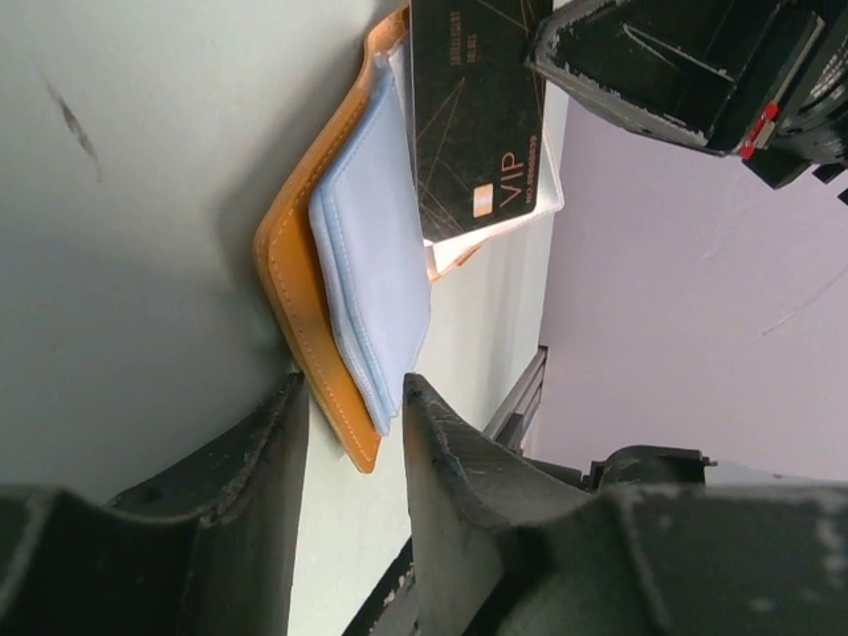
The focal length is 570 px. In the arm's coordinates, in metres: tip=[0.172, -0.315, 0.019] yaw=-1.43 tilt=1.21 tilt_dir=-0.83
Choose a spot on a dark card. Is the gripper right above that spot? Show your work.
Dark card: pixel (477, 92)
Where the gripper would land: (329, 383)
Gap right in the image ≈ 0.073 m
Gap up in the image ≈ 0.075 m
Image right, in the arm's axes = (cos(yaw), sin(yaw)) = (cos(-1.43), sin(-1.43)) = (0.140, -0.990)
Image up, in the arm's axes = (-sin(yaw), cos(yaw)) = (0.990, 0.140)
Move = gap right × image right + gap up × image up = 0.073 × (0.140, -0.990) + 0.075 × (0.990, 0.140) = (0.084, -0.062) m
Goal = tip + move = (0.172, -0.315) + (0.084, -0.062) = (0.256, -0.377) m
Length of the move = √(0.084² + (-0.062)²) = 0.104 m
Lined up (within 0.02 m)? 0.104 ≥ 0.02, so no
